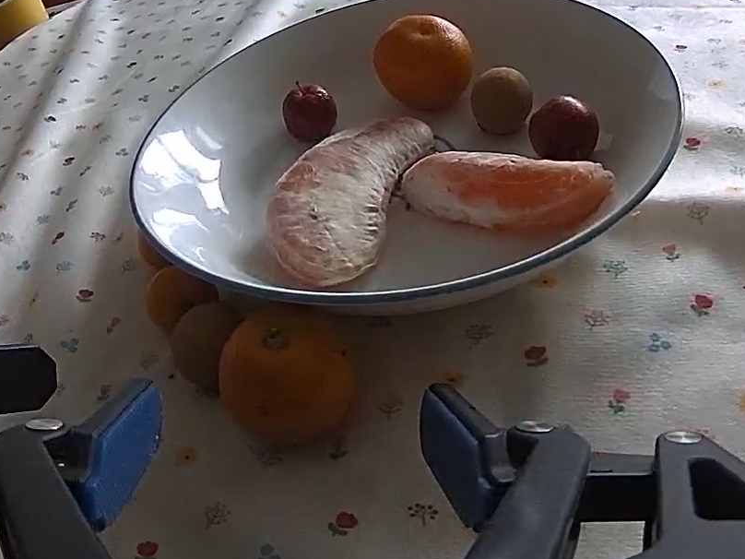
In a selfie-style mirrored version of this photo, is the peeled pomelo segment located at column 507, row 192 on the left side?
Yes.
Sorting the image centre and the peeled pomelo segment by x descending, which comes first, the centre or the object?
The object.
